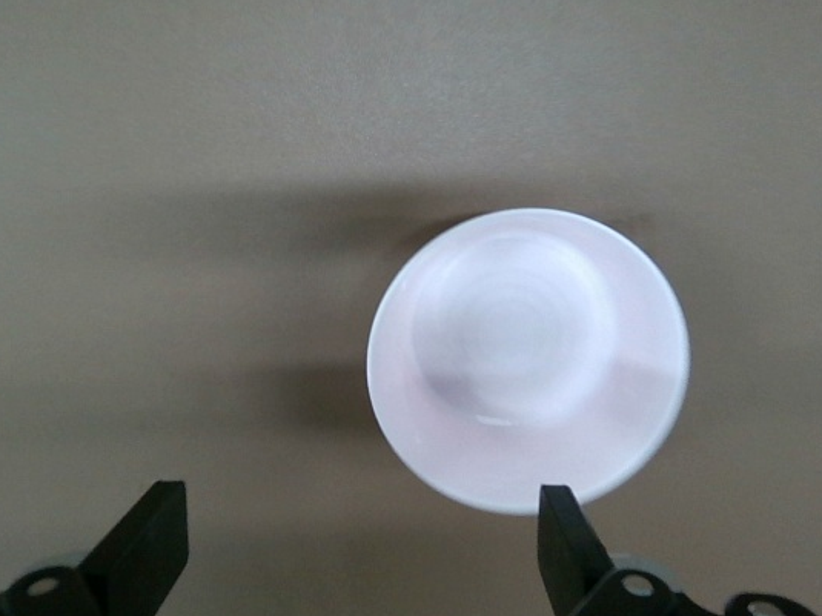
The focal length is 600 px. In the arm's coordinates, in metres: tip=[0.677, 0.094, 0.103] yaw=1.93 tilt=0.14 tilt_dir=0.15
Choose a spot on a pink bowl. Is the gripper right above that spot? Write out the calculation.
Pink bowl: pixel (529, 357)
Spot straight below the gripper: (387, 347)
Gap right in the picture ≈ 0.066 m
Gap up in the picture ≈ -0.004 m
Picture right, in the arm's axes = (cos(yaw), sin(yaw)) = (cos(1.93), sin(1.93)) = (-0.352, 0.936)
Picture up, in the arm's axes = (-sin(yaw), cos(yaw)) = (-0.936, -0.352)
Move = gap right · picture right + gap up · picture up = 0.066 · (-0.352, 0.936) + (-0.004) · (-0.936, -0.352) = (-0.019, 0.063) m
Goal = tip + move = (0.677, 0.094) + (-0.019, 0.063) = (0.658, 0.157) m
Length of the move = √((-0.019)² + 0.063²) = 0.066 m
Lined up (within 0.02 m)? 0.066 ≥ 0.02, so no
